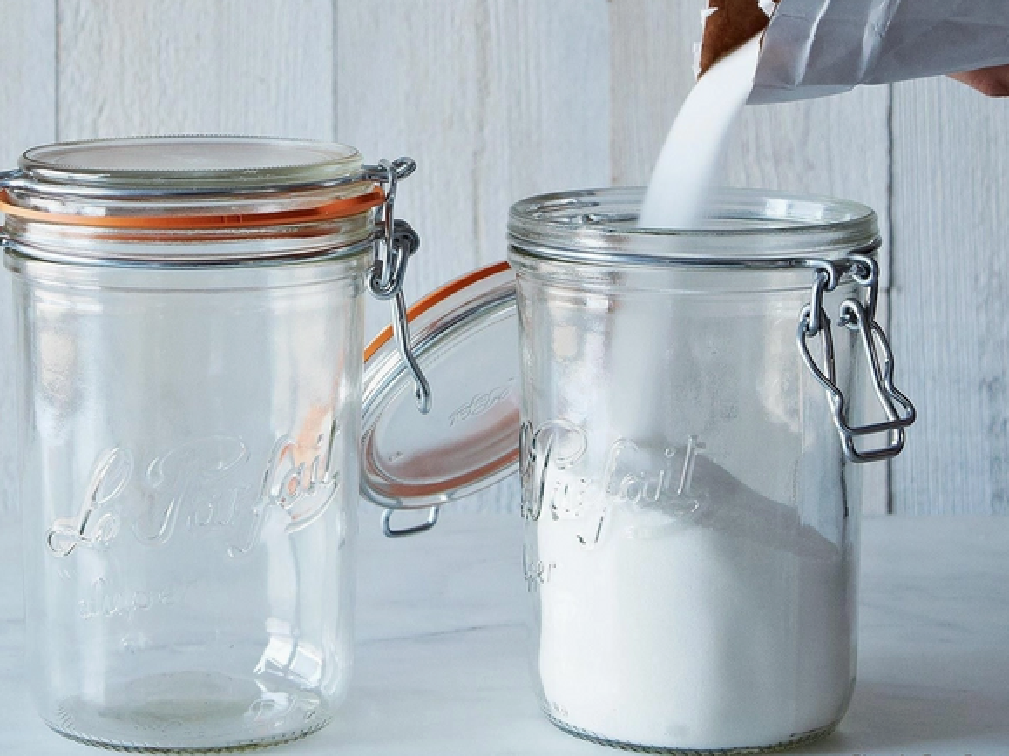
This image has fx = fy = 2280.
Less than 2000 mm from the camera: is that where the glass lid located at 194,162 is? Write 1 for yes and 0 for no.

1

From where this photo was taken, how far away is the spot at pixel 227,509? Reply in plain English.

Its depth is about 590 mm.

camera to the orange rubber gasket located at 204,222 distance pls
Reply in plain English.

The camera is 571 mm from the orange rubber gasket located at 204,222.

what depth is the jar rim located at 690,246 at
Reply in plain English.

Its depth is about 566 mm.

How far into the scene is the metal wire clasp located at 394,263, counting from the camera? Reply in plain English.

I'd estimate 615 mm.

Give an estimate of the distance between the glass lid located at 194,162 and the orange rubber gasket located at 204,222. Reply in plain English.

That's roughly 56 mm.

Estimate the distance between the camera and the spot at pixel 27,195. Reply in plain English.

I'd say 584 mm.

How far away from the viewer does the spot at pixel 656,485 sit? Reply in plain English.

It's roughly 571 mm from the lens.

